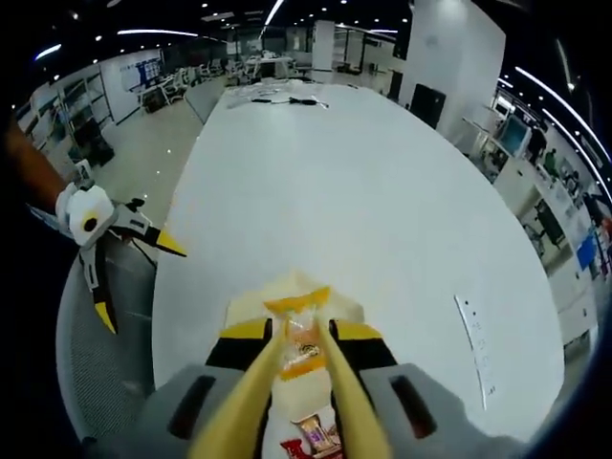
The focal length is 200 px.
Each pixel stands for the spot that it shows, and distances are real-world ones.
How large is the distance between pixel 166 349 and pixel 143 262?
0.601 feet

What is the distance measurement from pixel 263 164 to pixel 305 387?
0.518 meters

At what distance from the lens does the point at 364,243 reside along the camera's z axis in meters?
0.381

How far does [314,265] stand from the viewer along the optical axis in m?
0.350

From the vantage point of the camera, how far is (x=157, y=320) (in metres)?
0.264

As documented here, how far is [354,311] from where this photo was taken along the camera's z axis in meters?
0.277

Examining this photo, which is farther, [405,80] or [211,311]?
[405,80]

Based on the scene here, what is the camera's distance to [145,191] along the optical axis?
1.716 metres

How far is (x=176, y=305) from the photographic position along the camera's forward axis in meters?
0.287

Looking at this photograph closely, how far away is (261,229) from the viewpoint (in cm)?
39.5

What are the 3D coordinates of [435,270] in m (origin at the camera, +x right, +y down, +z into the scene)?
(0.272, 0.079, 0.344)

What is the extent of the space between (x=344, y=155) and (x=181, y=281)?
0.541 meters

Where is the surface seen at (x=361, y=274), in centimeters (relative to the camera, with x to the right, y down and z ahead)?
(10.4, 7.7, 34.0)

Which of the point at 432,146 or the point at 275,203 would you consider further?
the point at 432,146

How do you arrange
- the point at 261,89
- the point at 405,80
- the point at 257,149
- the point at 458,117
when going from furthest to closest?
1. the point at 405,80
2. the point at 458,117
3. the point at 261,89
4. the point at 257,149

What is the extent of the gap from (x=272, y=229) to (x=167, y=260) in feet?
0.749

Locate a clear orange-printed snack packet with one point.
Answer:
(302, 337)

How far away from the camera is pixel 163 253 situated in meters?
0.347
